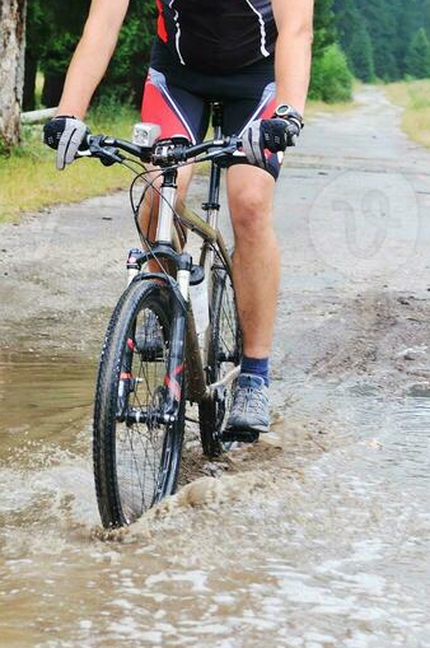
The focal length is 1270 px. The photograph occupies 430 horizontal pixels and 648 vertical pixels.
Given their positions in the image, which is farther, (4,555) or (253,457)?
(253,457)

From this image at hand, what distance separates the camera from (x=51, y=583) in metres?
3.35

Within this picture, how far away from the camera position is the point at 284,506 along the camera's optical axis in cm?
416

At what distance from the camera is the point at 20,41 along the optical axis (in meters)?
16.9

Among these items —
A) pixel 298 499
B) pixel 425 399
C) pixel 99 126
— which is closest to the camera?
pixel 298 499

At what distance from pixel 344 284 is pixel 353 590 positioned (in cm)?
568

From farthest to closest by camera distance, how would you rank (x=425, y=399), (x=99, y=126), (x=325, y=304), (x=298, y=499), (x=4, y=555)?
1. (x=99, y=126)
2. (x=325, y=304)
3. (x=425, y=399)
4. (x=298, y=499)
5. (x=4, y=555)

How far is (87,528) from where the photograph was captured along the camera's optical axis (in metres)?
3.80

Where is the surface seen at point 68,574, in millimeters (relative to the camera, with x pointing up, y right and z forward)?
(-662, -389, 3419)

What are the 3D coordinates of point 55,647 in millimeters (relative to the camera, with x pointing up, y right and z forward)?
(-737, -364, 2961)

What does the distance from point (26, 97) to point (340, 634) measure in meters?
25.9

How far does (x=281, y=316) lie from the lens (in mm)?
7826

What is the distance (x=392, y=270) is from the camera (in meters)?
9.76

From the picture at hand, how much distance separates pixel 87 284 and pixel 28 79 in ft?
69.8

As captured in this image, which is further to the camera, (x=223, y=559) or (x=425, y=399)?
(x=425, y=399)

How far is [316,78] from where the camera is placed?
72.3 m

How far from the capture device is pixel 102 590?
3321mm

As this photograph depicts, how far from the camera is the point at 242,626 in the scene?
3.14 m

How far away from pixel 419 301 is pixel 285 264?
1.73 metres

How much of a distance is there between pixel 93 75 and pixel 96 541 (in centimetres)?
160

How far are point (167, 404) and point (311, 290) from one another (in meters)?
4.80

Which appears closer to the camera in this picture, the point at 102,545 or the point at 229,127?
the point at 102,545

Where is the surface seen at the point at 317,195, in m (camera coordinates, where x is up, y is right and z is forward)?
(1.55, 1.24, 15.20)
